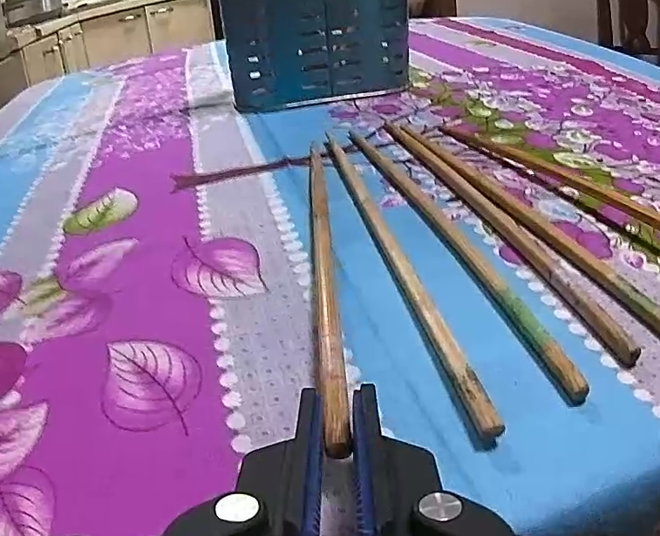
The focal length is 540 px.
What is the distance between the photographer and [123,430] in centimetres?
15.0

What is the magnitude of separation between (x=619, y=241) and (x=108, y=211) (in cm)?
25.9

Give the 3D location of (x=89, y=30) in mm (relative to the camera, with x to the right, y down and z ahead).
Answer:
(-1403, -1379, 2678)

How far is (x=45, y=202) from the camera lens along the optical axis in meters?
0.300

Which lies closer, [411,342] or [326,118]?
[411,342]

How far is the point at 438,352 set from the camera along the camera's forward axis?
0.163 meters

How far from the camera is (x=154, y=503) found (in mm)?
127

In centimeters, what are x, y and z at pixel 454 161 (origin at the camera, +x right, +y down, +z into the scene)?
(6.8, -5.8, 28.3)

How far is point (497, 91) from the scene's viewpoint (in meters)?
0.416

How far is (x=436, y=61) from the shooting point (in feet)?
1.702

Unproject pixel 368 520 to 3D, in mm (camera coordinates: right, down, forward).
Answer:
(6, 41, 80)

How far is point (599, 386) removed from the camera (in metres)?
0.146

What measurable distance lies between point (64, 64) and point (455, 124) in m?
2.336

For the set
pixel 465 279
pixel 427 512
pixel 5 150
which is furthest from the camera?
pixel 5 150

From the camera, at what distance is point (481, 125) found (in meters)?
0.342

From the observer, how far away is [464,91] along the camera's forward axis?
0.418 metres

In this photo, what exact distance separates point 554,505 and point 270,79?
35.4 centimetres

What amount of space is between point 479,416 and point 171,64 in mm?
632

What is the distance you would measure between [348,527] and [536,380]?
0.074 metres

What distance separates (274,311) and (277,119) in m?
0.224

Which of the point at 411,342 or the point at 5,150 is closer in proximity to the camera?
the point at 411,342

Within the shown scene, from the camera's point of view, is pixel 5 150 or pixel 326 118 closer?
pixel 326 118

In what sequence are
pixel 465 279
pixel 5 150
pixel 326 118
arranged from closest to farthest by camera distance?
pixel 465 279
pixel 326 118
pixel 5 150
